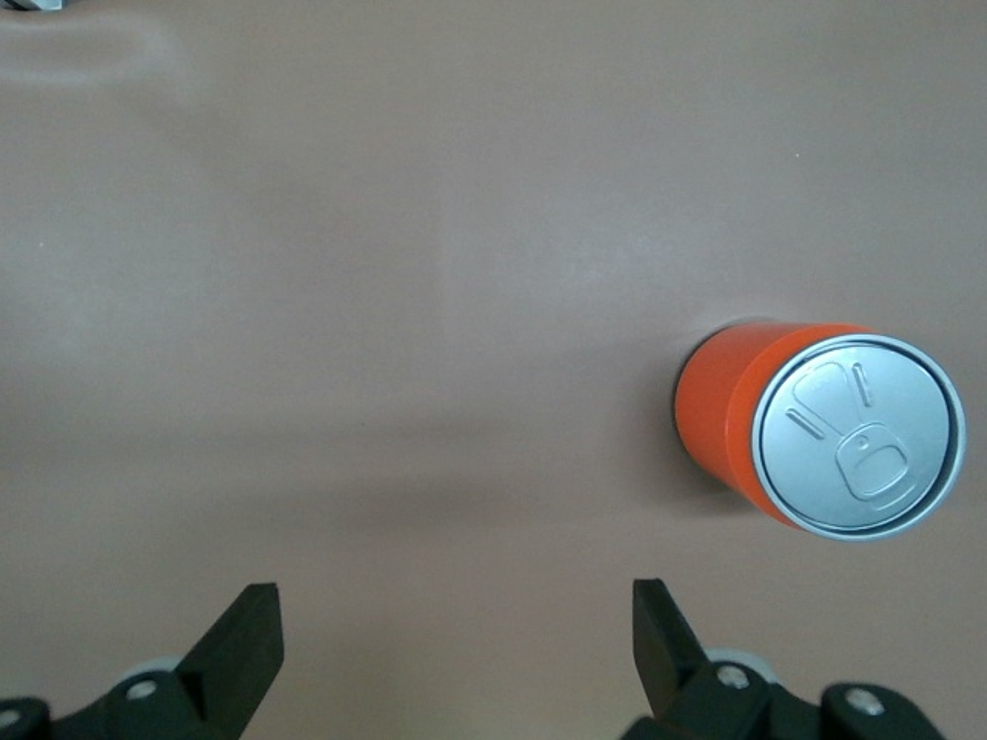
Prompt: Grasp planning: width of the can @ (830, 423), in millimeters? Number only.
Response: 164

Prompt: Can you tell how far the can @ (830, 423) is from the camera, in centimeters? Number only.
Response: 46.2

